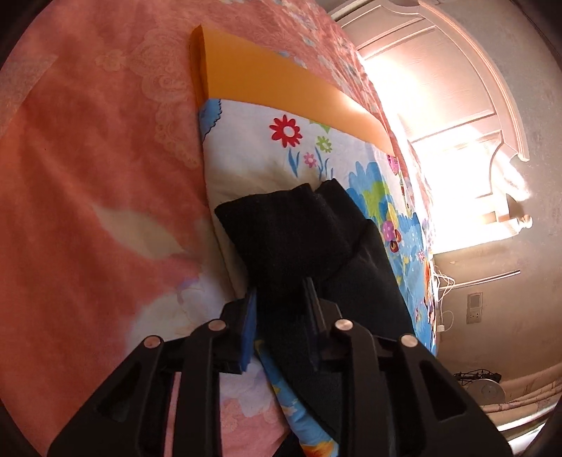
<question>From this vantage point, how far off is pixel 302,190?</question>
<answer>16.8 cm</answer>
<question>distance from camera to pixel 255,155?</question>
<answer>16.8 cm</answer>
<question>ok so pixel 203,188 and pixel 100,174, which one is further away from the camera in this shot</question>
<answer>pixel 203,188</answer>
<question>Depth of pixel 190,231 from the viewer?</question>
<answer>13.1 cm</answer>
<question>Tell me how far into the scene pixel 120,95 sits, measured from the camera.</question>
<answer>10.6 cm</answer>
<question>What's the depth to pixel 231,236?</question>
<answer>14.4 cm</answer>
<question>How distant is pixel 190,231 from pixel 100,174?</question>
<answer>7.2 cm</answer>
